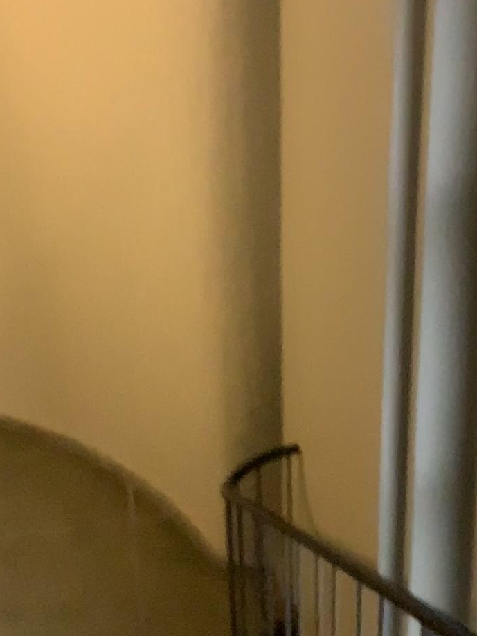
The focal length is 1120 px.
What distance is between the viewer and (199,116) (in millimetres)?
4289

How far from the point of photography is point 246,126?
4255 millimetres

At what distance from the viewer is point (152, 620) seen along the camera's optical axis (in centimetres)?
491

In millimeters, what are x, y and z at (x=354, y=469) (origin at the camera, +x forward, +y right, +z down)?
(3694, 384, 498)

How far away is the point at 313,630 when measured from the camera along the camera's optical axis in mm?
2955

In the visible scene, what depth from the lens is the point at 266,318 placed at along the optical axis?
15.0 ft

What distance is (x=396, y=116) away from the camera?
2.69 m

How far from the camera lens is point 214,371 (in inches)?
189

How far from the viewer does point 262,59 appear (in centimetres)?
411

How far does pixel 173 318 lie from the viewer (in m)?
4.92

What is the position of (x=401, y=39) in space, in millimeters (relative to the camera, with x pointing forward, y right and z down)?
(2604, 383, -655)
